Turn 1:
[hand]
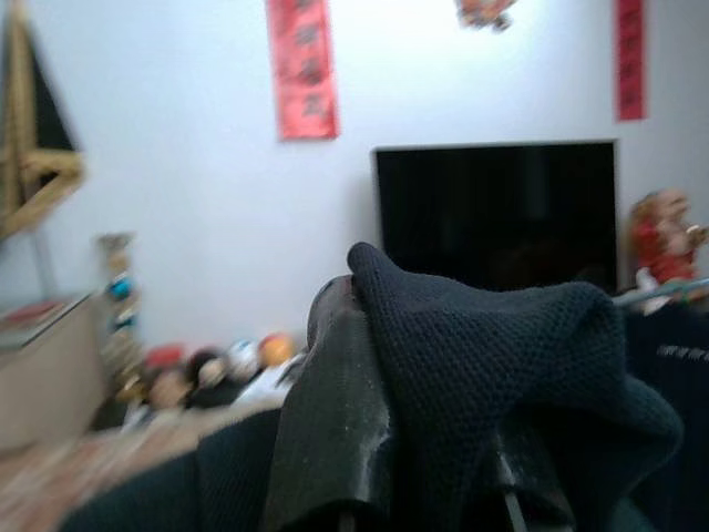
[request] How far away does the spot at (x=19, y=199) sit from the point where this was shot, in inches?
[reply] 40.4
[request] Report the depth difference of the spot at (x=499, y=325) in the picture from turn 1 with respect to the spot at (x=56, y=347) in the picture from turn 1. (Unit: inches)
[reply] -31.9
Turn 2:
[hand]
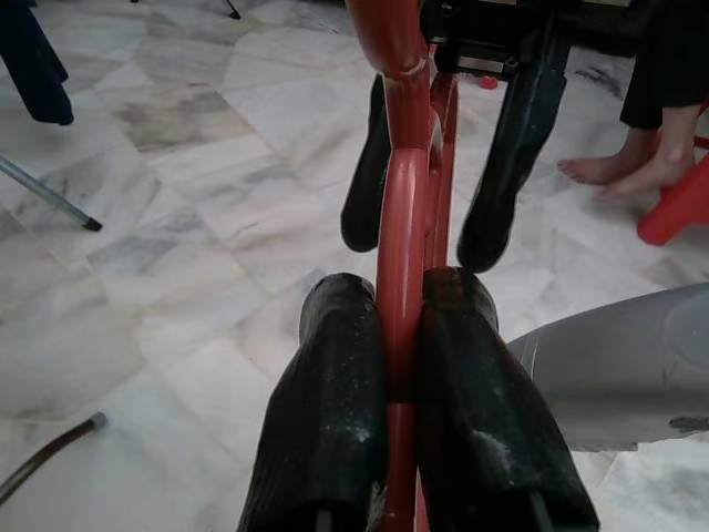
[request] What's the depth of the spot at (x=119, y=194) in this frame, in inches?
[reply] 44.6
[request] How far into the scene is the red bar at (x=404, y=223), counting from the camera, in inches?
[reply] 3.3
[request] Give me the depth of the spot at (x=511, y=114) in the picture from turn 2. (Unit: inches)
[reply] 5.8
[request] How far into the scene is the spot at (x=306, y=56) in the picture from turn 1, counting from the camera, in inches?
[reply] 49.5
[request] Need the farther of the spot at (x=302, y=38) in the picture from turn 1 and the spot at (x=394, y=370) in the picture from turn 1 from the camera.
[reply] spot at (x=302, y=38) in the picture from turn 1
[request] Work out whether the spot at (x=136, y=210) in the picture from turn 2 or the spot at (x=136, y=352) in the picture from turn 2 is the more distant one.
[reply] spot at (x=136, y=210) in the picture from turn 2
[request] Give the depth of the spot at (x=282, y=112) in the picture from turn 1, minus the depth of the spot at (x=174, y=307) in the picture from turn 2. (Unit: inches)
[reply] 12.1
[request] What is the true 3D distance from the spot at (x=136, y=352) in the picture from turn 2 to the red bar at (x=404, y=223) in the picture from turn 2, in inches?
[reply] 37.4
